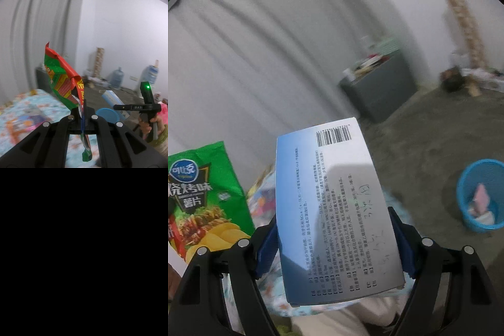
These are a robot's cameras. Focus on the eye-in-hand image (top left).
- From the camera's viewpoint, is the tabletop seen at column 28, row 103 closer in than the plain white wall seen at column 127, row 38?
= yes
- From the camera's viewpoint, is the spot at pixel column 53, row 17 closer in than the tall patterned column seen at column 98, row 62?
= yes
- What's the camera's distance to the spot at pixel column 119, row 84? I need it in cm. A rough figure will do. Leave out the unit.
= 165
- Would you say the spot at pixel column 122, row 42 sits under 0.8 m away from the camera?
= no
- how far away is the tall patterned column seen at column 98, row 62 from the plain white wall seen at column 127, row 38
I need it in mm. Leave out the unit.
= 875
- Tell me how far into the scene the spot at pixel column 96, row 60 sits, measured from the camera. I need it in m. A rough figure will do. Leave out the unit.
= 1.70
